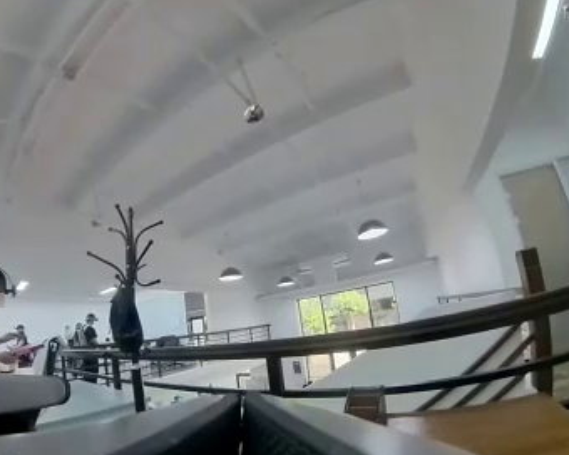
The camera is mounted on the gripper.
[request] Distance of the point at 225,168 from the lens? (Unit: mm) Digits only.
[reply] 4217
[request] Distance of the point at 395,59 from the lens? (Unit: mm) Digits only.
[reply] 2955
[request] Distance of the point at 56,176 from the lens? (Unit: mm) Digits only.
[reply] 3252
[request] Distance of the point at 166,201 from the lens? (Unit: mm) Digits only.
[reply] 4763
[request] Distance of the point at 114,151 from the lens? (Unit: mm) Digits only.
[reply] 3302
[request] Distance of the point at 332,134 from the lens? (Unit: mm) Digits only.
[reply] 4128
